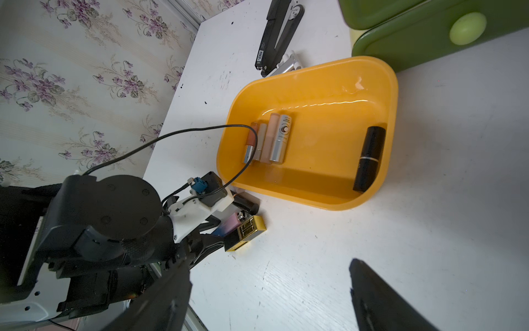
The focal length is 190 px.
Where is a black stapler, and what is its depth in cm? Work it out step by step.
Pixel: (272, 47)
Edges: (264, 32), (288, 44)
Size in pixels = √((288 − 264)² + (44 − 32)²) = 27 px
Actual size ≈ 5.4 cm
Depth = focal length × actual size / size in pixels = 190 × 5.4 / 27 = 38.0 cm
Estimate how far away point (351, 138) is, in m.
0.251
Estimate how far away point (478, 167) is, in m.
0.177
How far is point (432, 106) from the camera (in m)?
0.210
